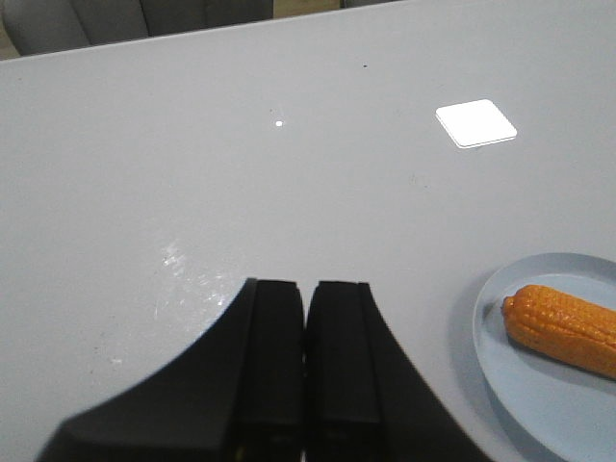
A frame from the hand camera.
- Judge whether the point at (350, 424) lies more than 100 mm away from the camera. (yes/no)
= no
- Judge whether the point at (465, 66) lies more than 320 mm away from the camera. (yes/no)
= yes
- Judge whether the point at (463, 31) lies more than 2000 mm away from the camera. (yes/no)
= no
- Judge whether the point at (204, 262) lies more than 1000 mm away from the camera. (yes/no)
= no
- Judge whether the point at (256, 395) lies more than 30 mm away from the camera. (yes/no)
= yes
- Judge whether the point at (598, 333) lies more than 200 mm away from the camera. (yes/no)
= yes
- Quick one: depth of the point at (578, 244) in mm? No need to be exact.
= 444
